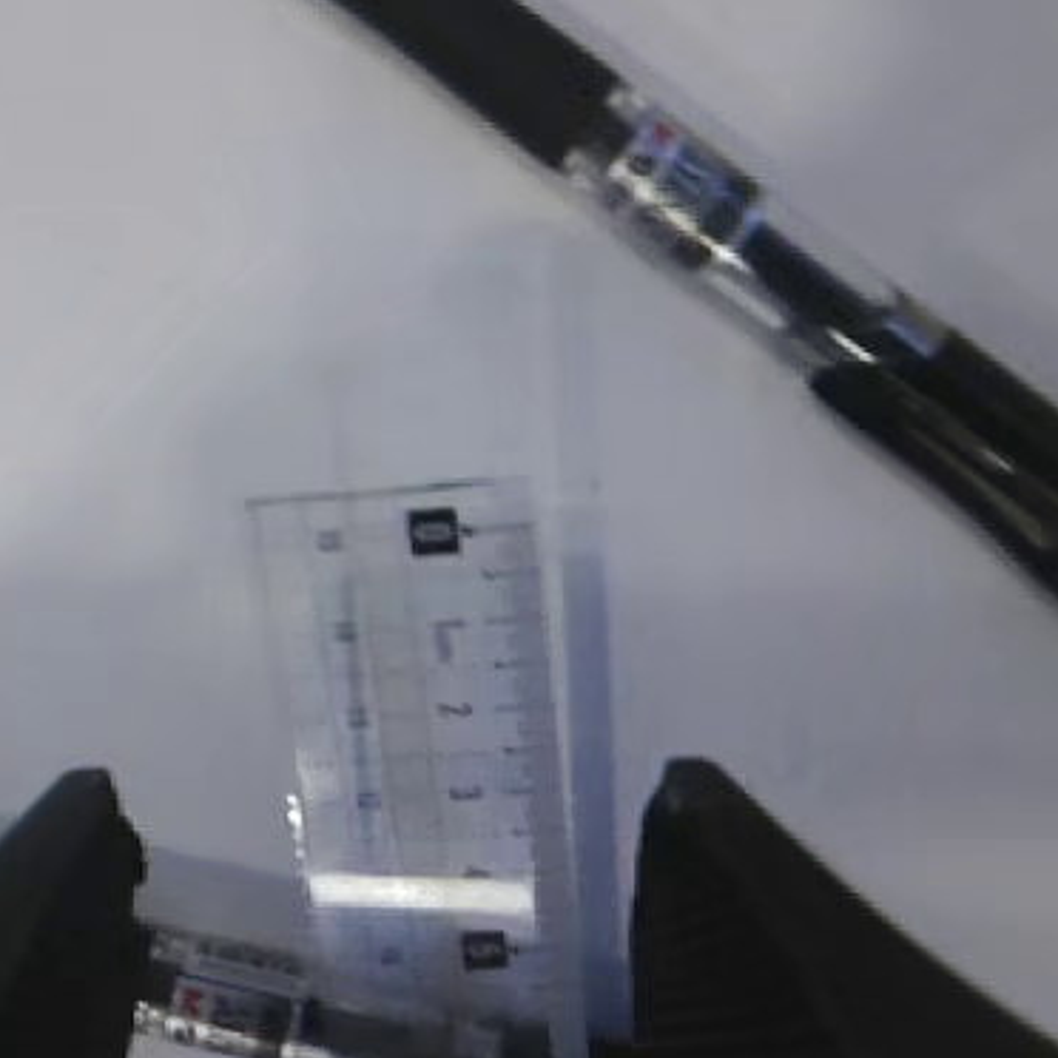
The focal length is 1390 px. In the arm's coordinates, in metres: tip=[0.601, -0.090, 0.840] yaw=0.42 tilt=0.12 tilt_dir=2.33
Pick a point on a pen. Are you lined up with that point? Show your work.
Pen: pixel (183, 991)
Going straight down, the gripper lands at: (378, 675)
Offset right in the picture: about -0.024 m
Offset up in the picture: about -0.043 m
Picture right, in the arm's axes = (cos(yaw), sin(yaw)) = (cos(0.42), sin(0.42)) = (0.913, 0.408)
Picture up, in the arm's axes = (-sin(yaw), cos(yaw)) = (-0.408, 0.913)
Move = offset right * picture right + offset up * picture up = -0.024 * (0.913, 0.408) + (-0.043) * (-0.408, 0.913) = (-0.004, -0.049) m
Goal = tip + move = (0.601, -0.090) + (-0.004, -0.049) = (0.597, -0.139) m
Distance to move = sqrt((-0.004)^2 + (-0.049)^2) = 0.049 m
Lined up (within 0.02 m)? 0.049 >= 0.02, so no
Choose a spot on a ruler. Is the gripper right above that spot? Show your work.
Ruler: pixel (433, 823)
Going straight down, the gripper lands at: (378, 675)
Offset right in the picture: about 0.006 m
Offset up in the picture: about -0.018 m
Picture right, in the arm's axes = (cos(yaw), sin(yaw)) = (cos(0.42), sin(0.42)) = (0.913, 0.408)
Picture up, in the arm's axes = (-sin(yaw), cos(yaw)) = (-0.408, 0.913)
Move = offset right * picture right + offset up * picture up = 0.006 * (0.913, 0.408) + (-0.018) * (-0.408, 0.913) = (0.013, -0.014) m
Goal = tip + move = (0.601, -0.090) + (0.013, -0.014) = (0.614, -0.104) m
Distance to move = sqrt(0.013^2 + (-0.014)^2) = 0.019 m
Lined up (within 0.02 m)? 0.019 < 0.02, so yes
